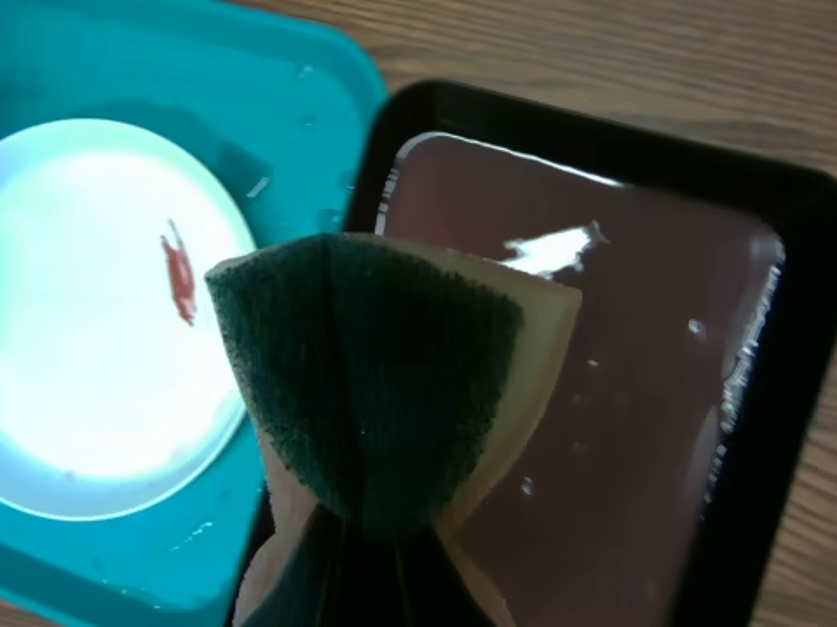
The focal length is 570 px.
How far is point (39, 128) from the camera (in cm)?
27.6
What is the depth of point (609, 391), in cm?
24.6
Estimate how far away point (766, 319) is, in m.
0.235
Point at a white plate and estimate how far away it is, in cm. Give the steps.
Location: (75, 397)
Opposite edges: (61, 517), (86, 121)
Apparent size = sqrt((86 - 61)^2 + (517 - 121)^2) = 397 px
Actual size ≈ 19.3 cm
Distance = focal length * actual size / apparent size = 570 * 19.3 / 397 = 27.7 cm
